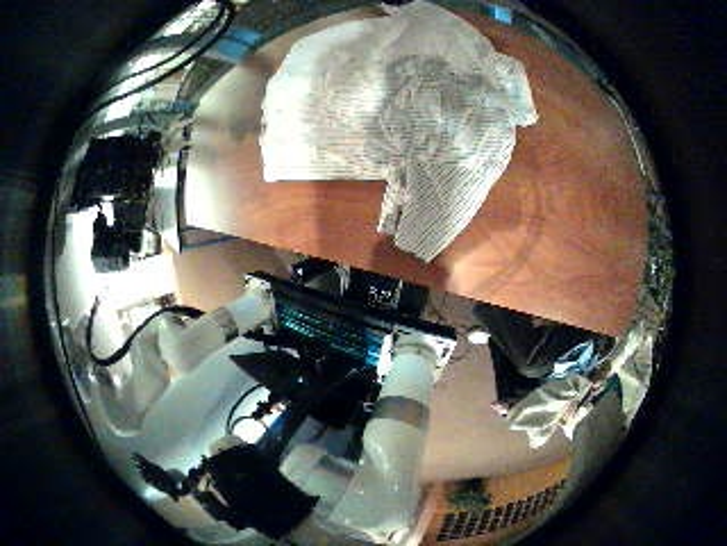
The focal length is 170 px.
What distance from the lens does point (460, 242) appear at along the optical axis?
200 mm

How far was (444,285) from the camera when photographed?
0.223 meters

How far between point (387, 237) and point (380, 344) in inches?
9.60

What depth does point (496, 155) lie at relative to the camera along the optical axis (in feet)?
0.455

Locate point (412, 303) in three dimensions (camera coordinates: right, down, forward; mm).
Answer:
(231, 149, 700)

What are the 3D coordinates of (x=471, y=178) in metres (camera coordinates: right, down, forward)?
(0.138, -0.109, 0.169)

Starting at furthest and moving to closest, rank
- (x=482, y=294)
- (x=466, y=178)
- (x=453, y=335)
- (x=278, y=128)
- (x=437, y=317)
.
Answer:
(x=437, y=317) → (x=453, y=335) → (x=278, y=128) → (x=482, y=294) → (x=466, y=178)

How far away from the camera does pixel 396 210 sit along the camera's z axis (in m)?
0.206

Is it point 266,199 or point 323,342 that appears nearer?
point 266,199

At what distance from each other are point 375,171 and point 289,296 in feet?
1.210

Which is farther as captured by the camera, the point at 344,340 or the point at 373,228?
the point at 344,340

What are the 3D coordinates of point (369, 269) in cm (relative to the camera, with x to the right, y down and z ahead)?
(1.7, 0.2, 26.2)

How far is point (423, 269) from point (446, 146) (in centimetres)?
16.4

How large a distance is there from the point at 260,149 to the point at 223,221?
0.786 feet

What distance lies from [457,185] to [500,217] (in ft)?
0.227

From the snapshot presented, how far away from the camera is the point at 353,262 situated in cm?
27.1

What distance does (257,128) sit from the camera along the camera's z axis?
0.895ft

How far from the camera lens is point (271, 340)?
492 mm

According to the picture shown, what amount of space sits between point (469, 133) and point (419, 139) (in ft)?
0.210

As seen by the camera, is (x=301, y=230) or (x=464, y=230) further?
(x=301, y=230)

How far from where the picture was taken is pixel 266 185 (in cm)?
29.9

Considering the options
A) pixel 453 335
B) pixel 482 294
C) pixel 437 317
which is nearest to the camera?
pixel 482 294

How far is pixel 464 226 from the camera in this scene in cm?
18.5
